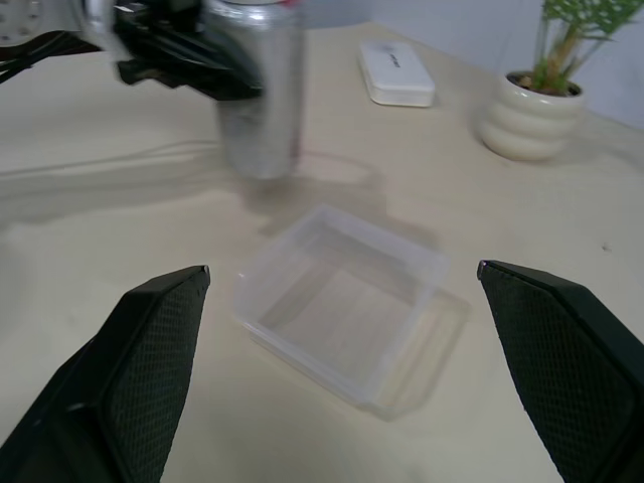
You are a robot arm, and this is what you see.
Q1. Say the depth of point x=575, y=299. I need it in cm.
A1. 7.1 cm.

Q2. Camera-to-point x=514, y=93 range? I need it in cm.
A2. 44.9 cm.

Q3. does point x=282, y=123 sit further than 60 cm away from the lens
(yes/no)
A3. No.

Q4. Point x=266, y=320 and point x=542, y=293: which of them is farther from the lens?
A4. Point x=266, y=320.

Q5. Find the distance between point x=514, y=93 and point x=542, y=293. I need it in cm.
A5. 45.3 cm.

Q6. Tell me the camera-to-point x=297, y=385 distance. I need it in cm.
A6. 24.0 cm.

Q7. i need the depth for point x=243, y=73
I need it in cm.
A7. 23.9 cm.

